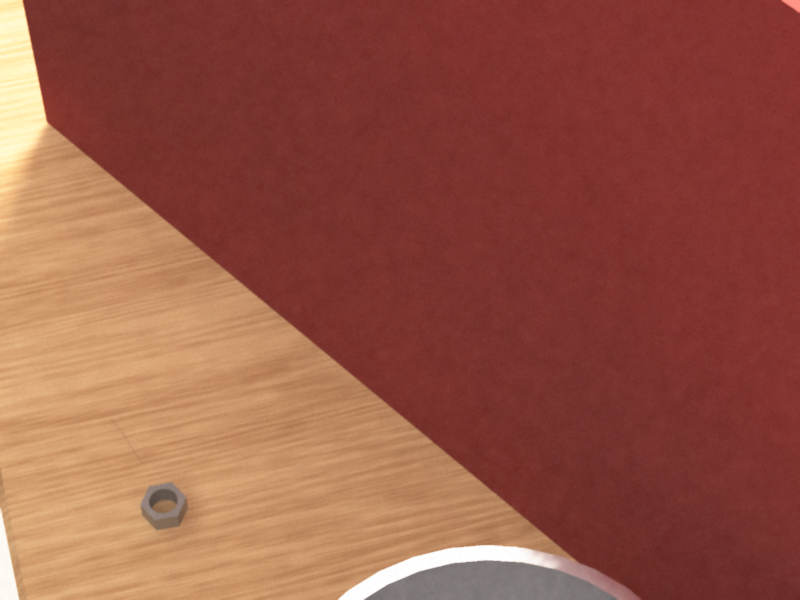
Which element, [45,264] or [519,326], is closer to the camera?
[519,326]

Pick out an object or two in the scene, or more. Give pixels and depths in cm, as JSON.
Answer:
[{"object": "nut", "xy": [160, 495], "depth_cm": 62.0}]

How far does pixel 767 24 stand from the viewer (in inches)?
16.69

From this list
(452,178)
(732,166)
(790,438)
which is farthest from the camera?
(452,178)

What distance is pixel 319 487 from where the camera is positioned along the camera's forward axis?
2.044ft

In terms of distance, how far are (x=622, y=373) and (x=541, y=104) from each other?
2.75 inches

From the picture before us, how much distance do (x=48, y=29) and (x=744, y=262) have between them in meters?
0.242

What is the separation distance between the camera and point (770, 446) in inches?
20.00

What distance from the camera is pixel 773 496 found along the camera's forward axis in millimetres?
519

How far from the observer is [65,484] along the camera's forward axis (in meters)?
0.625

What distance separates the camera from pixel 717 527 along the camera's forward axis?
546mm

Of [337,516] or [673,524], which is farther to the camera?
[337,516]

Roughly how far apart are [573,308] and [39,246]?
0.186 meters

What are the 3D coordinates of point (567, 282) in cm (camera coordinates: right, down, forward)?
(3.4, -0.4, 52.9)

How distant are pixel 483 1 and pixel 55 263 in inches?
8.32

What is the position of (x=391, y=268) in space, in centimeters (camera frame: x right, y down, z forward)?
(-0.2, -0.7, 58.7)

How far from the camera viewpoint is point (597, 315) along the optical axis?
52.8cm

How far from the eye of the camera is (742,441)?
0.515 metres
